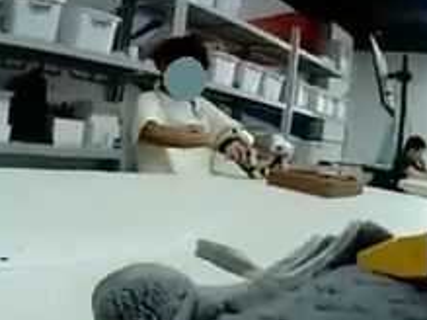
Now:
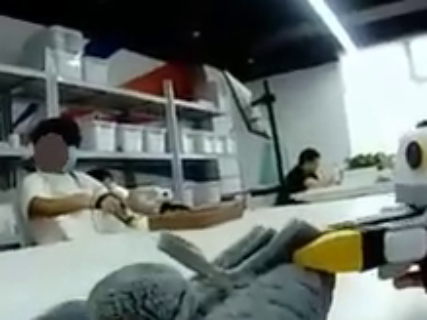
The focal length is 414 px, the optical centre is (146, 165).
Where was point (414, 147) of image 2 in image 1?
moved
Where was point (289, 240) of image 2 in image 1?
moved
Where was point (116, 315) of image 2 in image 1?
on the gripper
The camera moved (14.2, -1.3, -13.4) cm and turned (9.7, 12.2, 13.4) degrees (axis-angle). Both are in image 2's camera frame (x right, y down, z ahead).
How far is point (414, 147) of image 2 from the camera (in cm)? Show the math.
Same point in image 1: it moved, so can't triangulate
Depth ≈ 29.3 cm
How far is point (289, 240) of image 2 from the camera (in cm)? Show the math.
Same point in image 1: it moved, so can't triangulate
Depth ≈ 26.7 cm
